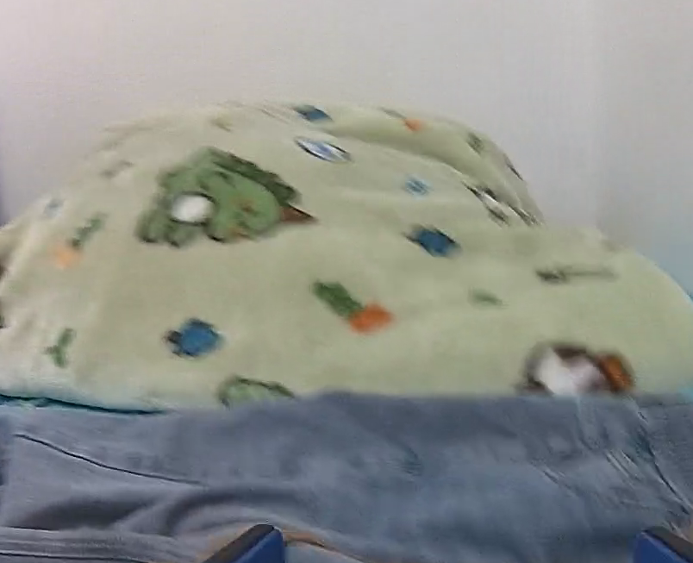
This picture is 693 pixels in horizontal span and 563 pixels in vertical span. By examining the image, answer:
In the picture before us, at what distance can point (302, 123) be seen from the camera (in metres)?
0.974

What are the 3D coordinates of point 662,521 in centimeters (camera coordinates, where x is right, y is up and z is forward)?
(16.5, -12.5, 29.3)

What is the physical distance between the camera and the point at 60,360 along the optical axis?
60.3cm

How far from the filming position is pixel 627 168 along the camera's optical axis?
102.5cm

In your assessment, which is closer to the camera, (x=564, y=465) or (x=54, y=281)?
(x=564, y=465)

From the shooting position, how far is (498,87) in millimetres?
1138

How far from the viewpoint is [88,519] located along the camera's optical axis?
0.352 metres

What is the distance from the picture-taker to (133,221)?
69.3 cm

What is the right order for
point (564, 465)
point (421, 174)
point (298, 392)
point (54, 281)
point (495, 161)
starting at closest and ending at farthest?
point (564, 465)
point (298, 392)
point (54, 281)
point (421, 174)
point (495, 161)

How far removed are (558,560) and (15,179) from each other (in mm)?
1242

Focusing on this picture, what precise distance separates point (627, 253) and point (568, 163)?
553mm

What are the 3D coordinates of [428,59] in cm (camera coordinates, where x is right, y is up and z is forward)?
(13.6, 40.9, 112.8)

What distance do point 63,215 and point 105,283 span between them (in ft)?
0.558

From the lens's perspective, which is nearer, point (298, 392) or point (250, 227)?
point (298, 392)

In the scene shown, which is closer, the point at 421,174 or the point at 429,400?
the point at 429,400

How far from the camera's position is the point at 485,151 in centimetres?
105.8

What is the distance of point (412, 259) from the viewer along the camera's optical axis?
2.145 feet

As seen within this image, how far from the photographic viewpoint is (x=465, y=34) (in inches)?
43.87

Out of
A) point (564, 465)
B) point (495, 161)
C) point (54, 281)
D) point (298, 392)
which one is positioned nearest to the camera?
point (564, 465)

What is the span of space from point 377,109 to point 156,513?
861mm

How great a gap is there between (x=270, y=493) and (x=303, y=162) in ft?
1.570

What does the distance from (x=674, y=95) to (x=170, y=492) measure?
2.751 ft

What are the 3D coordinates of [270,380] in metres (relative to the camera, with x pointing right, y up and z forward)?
(-0.065, -0.082, 0.538)
